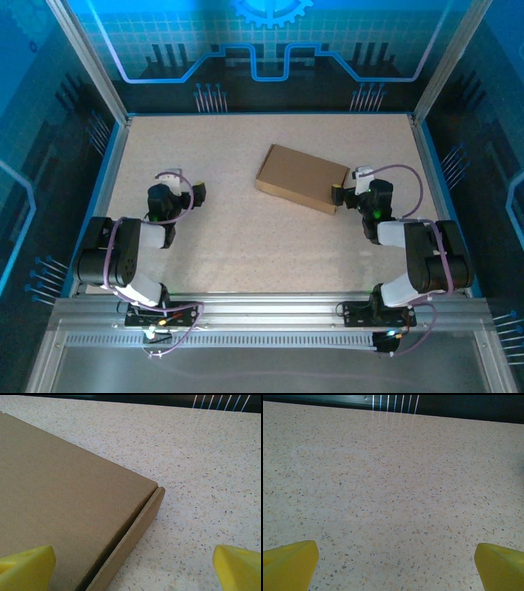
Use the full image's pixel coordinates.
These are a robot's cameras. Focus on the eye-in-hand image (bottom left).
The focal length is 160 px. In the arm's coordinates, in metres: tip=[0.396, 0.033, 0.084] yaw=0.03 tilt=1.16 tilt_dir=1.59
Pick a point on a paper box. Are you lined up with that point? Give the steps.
Paper box: pixel (60, 505)
Where the gripper would land if it went straight down: (132, 581)
Offset right in the image ≈ -0.060 m
Offset up in the image ≈ 0.047 m
Image right, in the arm's axes = (cos(yaw), sin(yaw)) = (cos(0.03), sin(0.03)) = (1.000, 0.030)
Image up, in the arm's axes = (-sin(yaw), cos(yaw)) = (-0.030, 1.000)
Move = offset right × image right + offset up × image up = -0.060 × (1.000, 0.030) + 0.047 × (-0.030, 1.000) = (-0.061, 0.045) m
Goal = tip + move = (0.396, 0.033) + (-0.061, 0.045) = (0.335, 0.078) m
Distance to move = √((-0.061)² + 0.045²) = 0.076 m
Lined up (within 0.02 m)? 0.076 ≥ 0.02, so no
